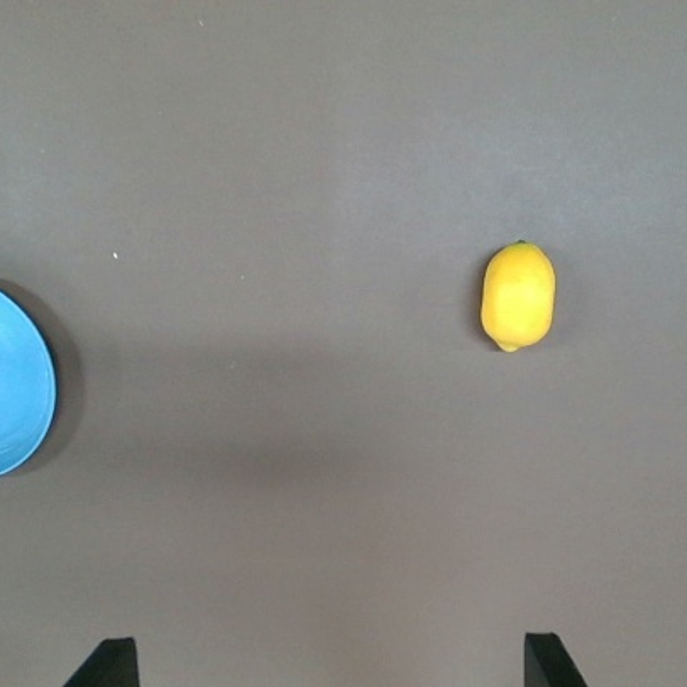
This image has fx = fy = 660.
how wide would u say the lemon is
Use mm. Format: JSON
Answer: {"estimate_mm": 60}
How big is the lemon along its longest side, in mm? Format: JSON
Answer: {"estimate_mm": 89}
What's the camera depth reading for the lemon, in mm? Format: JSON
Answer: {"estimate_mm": 530}
